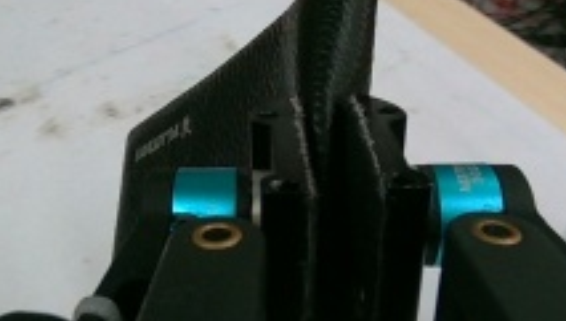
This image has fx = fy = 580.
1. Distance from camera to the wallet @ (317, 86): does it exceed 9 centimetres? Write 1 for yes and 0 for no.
1
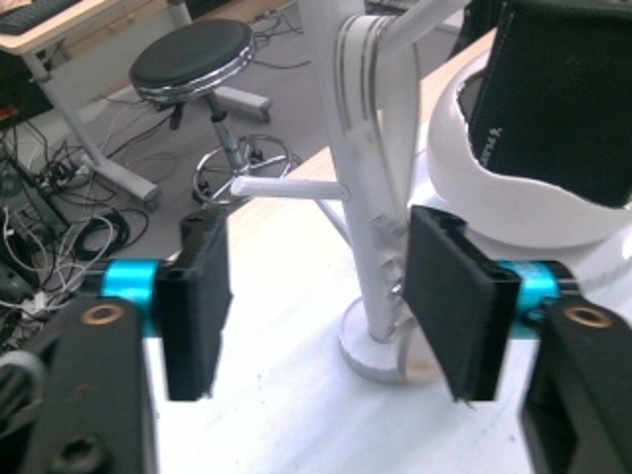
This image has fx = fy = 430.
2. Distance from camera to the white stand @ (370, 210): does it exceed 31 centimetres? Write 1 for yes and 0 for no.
0
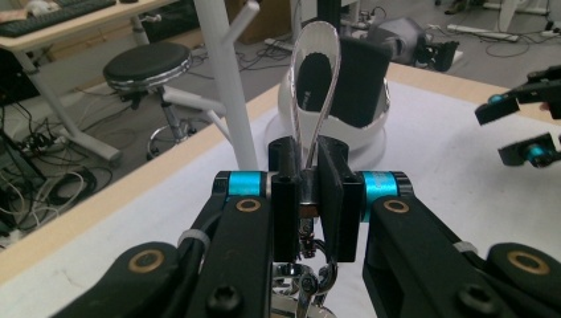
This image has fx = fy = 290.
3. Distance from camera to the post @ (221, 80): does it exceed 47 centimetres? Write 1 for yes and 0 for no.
0
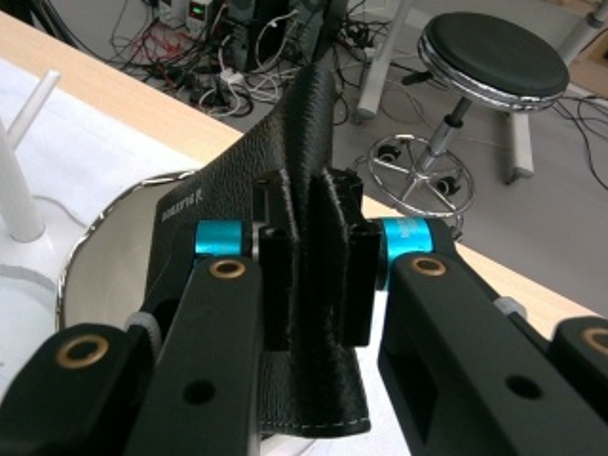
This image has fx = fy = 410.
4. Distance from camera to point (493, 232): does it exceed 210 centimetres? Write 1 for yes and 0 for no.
0
